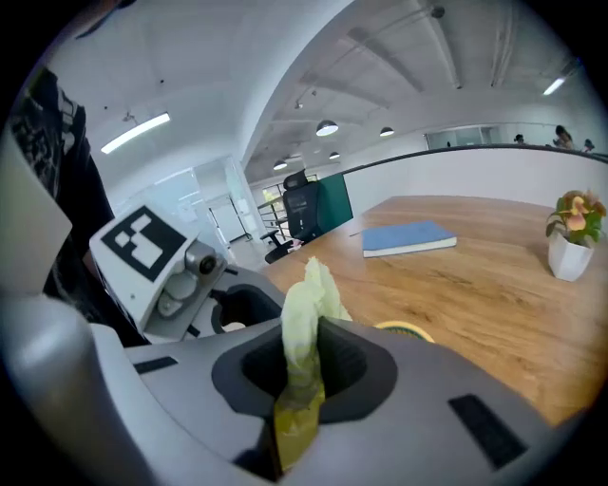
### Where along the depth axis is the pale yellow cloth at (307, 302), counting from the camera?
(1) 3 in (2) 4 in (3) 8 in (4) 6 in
(2)

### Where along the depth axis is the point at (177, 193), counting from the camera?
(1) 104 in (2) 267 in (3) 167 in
(1)

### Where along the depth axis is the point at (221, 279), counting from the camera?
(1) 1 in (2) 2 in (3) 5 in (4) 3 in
(3)

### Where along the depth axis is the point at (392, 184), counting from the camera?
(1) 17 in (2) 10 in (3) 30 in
(3)

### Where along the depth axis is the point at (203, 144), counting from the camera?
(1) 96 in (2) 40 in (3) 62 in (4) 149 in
(1)

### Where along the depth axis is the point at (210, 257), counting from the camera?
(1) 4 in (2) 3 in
(1)

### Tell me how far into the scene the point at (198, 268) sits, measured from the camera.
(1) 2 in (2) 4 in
(2)

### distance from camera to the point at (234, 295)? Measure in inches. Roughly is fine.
5 in

